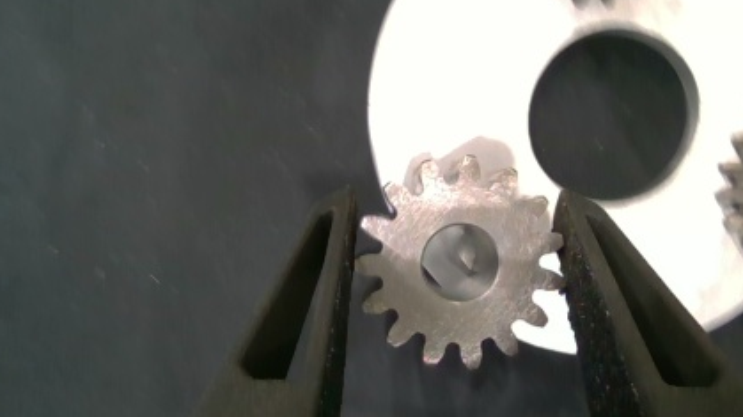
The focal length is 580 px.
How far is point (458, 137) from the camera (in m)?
0.170
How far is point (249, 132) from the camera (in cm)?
17.0
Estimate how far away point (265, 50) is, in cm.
16.8
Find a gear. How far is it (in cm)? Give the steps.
Pixel: (467, 236)
Edges: (459, 162), (459, 352)
Apparent size = 352 - 162 = 190 px
True size ~ 3.7 cm
Depth = focal length * true size / apparent size = 580 * 3.7 / 190 = 11.3 cm
